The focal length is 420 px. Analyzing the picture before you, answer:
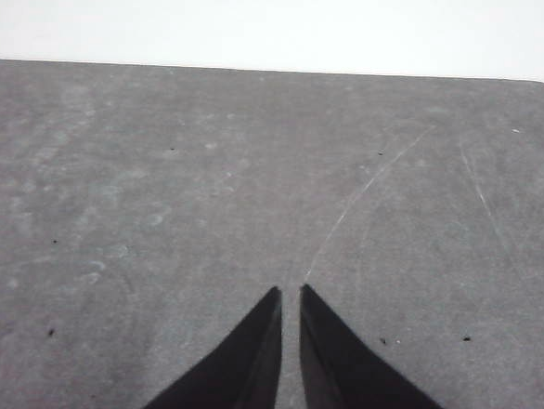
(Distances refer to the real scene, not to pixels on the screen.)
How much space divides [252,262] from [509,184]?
0.928ft

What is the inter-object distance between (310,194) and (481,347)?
0.619 ft

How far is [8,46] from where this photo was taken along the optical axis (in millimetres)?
656

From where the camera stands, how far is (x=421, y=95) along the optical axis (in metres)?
0.624

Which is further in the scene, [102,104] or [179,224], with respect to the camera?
[102,104]

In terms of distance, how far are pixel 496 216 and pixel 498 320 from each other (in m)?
0.129

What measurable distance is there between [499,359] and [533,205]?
7.87 inches

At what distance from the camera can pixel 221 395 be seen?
7.2cm

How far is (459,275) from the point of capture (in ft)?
0.998

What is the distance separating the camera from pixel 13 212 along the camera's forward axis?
347 millimetres

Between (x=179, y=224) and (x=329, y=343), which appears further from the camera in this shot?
(x=179, y=224)

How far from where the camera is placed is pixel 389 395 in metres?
0.070

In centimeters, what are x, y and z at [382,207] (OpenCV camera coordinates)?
(10.0, 0.3, 37.3)

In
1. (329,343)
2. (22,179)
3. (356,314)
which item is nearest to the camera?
(329,343)

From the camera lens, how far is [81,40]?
651 mm

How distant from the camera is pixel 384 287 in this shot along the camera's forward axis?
29.1 cm

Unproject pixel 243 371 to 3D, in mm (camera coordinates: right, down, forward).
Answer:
(-5, 31, 78)

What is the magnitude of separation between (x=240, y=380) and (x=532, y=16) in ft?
2.500

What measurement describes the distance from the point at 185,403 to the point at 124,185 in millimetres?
341

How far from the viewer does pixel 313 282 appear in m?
0.293

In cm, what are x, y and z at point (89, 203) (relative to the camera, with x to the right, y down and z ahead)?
(-15.3, -0.1, 36.1)

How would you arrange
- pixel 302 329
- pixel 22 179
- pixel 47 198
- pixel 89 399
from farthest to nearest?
pixel 22 179 > pixel 47 198 > pixel 89 399 > pixel 302 329

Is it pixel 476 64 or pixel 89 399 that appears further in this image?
pixel 476 64
